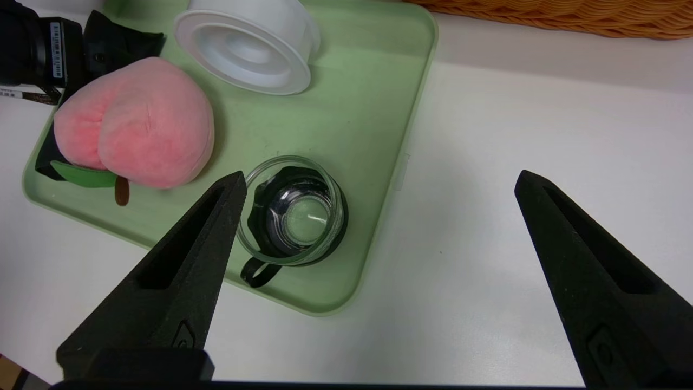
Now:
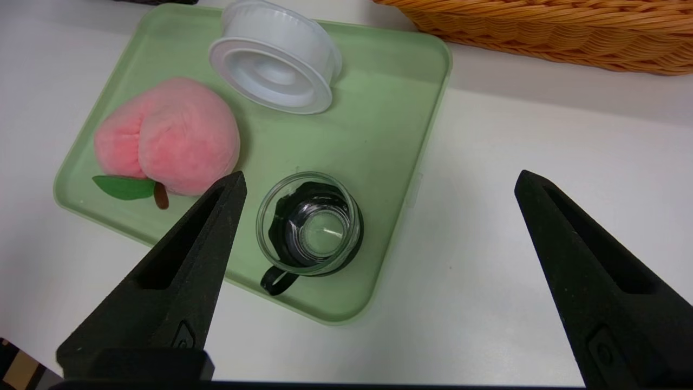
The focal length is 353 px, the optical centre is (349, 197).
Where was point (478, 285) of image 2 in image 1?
[469, 269]
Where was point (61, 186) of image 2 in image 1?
[31, 179]
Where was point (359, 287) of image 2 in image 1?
[345, 276]
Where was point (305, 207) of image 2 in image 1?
[286, 193]
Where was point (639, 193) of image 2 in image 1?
[637, 168]
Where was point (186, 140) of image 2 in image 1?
[153, 126]
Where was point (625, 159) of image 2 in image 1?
[622, 132]
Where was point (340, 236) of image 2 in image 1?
[324, 222]
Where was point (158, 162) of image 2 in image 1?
[124, 150]
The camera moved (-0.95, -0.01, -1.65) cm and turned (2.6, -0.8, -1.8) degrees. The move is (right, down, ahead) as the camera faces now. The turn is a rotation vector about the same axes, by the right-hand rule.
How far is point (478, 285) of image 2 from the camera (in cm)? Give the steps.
In image 1: (469, 269)
Lens distortion: small
Without the rotation = (469, 269) rotated by (-2.6, 0.8, 1.8) degrees = (473, 290)
Disparity in x = 473 - 478 = -5 px, too small to triangulate
Depth ~ 26.2 cm
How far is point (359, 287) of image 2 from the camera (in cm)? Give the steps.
In image 1: (345, 276)
Lens distortion: small
Without the rotation = (345, 276) rotated by (-2.6, 0.8, 1.8) degrees = (347, 293)
Disparity in x = 347 - 359 = -12 px
Pixels from centre = 347 - 349 = -2 px
Depth = (focal length * move right - pixels from centre * move ahead) / disparity = (353 * (-0.95) - (-2) * (-1.65)) / (-12) = (-335.35 - 3.3) / (-12) = -338.65 / (-12) = 28.2 cm
